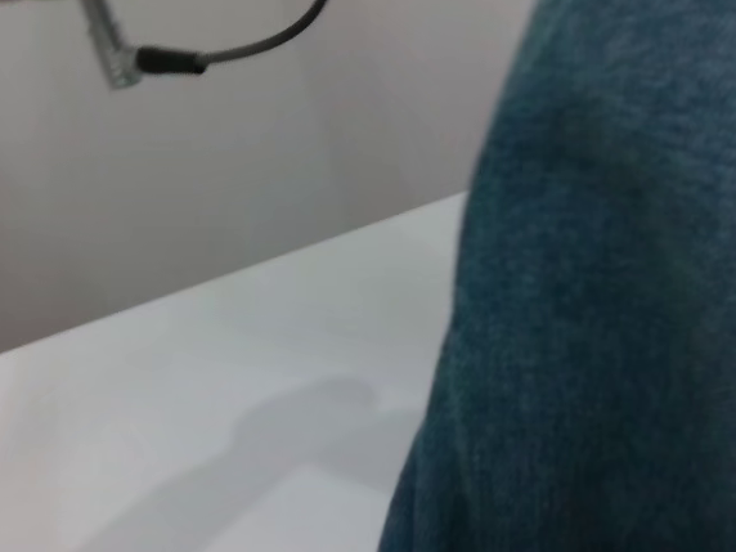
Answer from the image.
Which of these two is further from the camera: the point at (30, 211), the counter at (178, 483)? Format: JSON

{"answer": "point at (30, 211)"}

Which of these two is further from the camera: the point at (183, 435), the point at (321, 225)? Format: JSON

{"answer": "point at (321, 225)"}

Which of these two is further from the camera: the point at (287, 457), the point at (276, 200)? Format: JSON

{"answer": "point at (276, 200)"}

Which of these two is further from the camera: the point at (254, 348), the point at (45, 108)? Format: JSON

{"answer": "point at (45, 108)"}

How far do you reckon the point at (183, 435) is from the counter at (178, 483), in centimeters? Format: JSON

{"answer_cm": 4.1}

